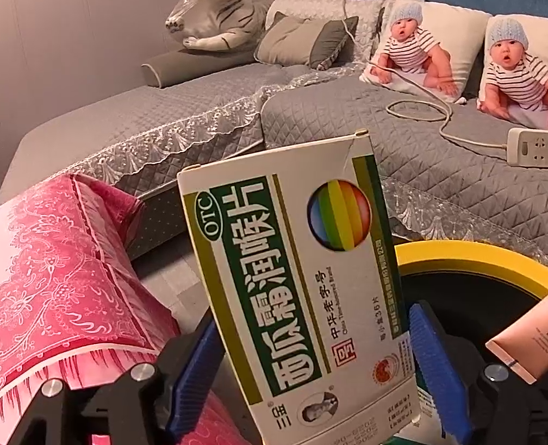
Could you estimate how far the white-and-green medicine box at (306, 301) is from the camera (centimetres)? Write numbers in words.
Answer: ten centimetres
Could you estimate how far the plush tiger at (219, 13) is from the camera (centimetres)? Write numbers in words.
Answer: one hundred fifty-six centimetres
Could you estimate how far the pink tube at (540, 328) is from the camera (centimetres)? Write numbers in words.
Answer: fourteen centimetres
Could you estimate how far pixel (74, 309) is from the camera (centimetres)? Write numbers in words.
Answer: twenty-four centimetres
Could you estimate how far pixel (145, 194) is from the camera (centimetres)? Write numbers in words.
Answer: ninety-seven centimetres
Could you estimate how far pixel (312, 262) is from the camera (centimetres)? Write numbers in words.
Answer: ten centimetres
